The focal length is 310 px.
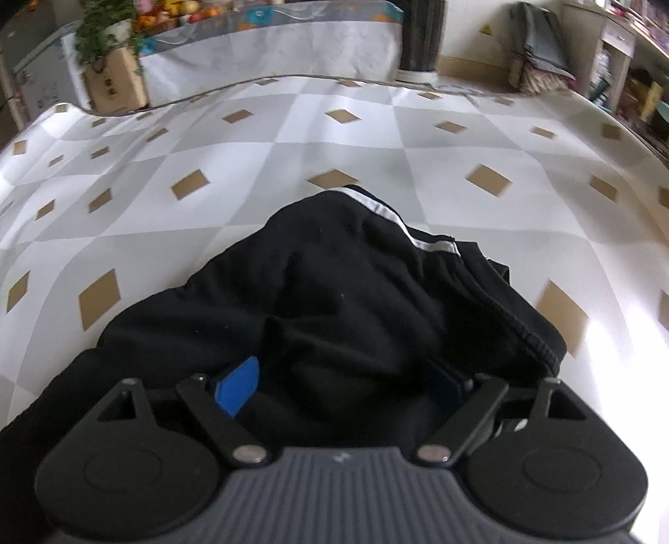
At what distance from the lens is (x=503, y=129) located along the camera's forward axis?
40.9 centimetres

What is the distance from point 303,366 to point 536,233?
0.744 ft

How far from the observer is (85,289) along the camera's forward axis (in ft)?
0.645

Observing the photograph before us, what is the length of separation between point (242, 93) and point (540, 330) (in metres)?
0.616

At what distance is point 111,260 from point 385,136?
367 mm

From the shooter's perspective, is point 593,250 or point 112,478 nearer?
point 112,478

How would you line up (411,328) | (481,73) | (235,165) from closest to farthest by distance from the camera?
(411,328) → (235,165) → (481,73)

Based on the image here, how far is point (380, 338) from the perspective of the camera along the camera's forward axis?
13.9cm

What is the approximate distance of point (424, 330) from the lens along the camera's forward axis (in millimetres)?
141

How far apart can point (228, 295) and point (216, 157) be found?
285 millimetres

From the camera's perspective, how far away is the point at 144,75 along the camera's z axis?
1001 mm

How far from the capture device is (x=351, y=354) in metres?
0.132

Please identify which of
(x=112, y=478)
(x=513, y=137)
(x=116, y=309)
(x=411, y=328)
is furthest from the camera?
(x=513, y=137)

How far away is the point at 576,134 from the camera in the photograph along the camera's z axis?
1.300 feet

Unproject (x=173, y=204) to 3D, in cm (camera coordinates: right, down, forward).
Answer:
(-18.5, -9.5, 29.9)

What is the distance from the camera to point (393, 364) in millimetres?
133

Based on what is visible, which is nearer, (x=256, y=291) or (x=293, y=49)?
(x=256, y=291)

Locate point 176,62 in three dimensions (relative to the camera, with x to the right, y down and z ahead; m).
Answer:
(-0.769, -1.064, 1.007)

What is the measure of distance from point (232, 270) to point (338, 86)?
53.6cm

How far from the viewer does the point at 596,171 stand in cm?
30.2

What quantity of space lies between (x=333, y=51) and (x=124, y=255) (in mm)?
1323

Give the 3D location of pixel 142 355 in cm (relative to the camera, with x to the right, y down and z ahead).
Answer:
(-9.7, 3.2, 12.8)

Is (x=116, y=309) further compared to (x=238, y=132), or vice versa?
(x=238, y=132)
